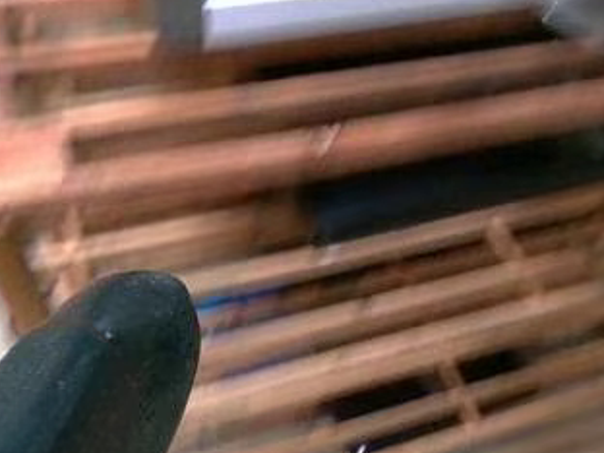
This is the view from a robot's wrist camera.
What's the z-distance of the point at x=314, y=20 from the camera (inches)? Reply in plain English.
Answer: Relative to the camera, the point at x=314, y=20 sits at a depth of 13.5 inches.
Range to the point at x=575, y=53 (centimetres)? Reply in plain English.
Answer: Measured from the camera, the point at x=575, y=53 is 36.1 centimetres away.
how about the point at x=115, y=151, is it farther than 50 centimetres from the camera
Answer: No.
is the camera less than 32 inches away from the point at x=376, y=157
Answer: Yes.
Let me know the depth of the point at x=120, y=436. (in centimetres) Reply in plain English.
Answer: In this image, the depth of the point at x=120, y=436 is roughly 7.9 centimetres.
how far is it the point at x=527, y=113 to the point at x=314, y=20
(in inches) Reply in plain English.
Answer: Measured point to point, the point at x=527, y=113 and the point at x=314, y=20 are 4.1 inches apart.
